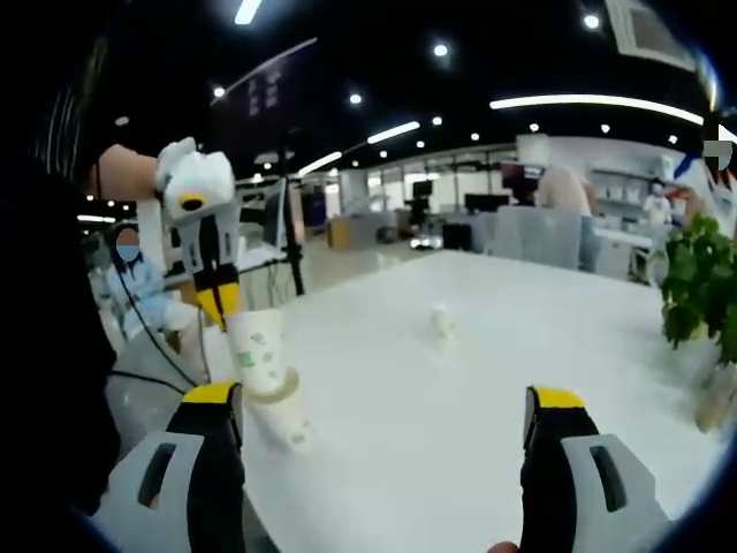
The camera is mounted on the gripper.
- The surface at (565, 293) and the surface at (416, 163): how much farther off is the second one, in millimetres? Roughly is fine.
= 4443
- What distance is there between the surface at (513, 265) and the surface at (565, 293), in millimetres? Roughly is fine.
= 356
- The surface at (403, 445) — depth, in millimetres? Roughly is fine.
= 252
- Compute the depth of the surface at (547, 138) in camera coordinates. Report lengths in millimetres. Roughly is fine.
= 3403
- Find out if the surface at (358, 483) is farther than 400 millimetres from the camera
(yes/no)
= No
